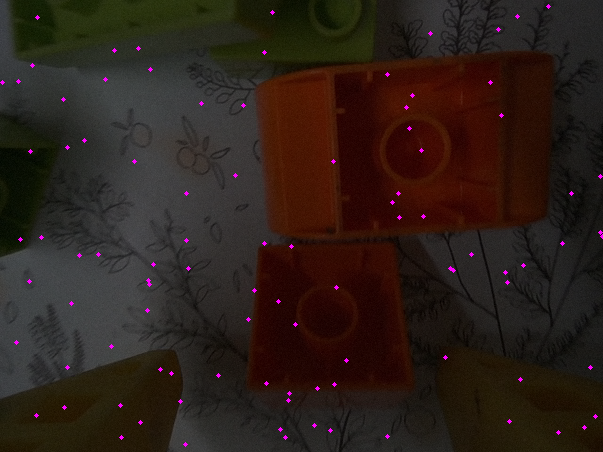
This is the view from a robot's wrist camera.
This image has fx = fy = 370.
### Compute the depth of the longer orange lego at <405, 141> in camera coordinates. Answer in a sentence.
The estimated depth of the longer orange lego at <405, 141> from the camera is 2.9 inches.

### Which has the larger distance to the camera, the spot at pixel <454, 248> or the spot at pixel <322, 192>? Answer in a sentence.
Of the spot at pixel <454, 248> and the spot at pixel <322, 192>, the more distant from the viewpoint is the spot at pixel <454, 248>.

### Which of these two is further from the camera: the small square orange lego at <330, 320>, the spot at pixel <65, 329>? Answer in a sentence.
From the camera's viewpoint, the farther of the small square orange lego at <330, 320> and the spot at pixel <65, 329> is the spot at pixel <65, 329>.

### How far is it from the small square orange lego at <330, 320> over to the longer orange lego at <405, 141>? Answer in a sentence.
The estimated distance from the longer orange lego at <405, 141> to the small square orange lego at <330, 320> is 1.6 inches.

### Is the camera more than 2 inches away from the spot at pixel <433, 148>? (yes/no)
Yes

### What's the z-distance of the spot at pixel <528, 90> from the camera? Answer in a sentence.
The z-distance from the camera to the spot at pixel <528, 90> is 2.6 inches.

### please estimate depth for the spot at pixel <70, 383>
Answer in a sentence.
The distance between the camera and the spot at pixel <70, 383> comes out to 2.9 inches.

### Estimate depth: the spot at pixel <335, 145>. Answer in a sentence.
By my estimate, the spot at pixel <335, 145> is 2.6 inches from the camera.

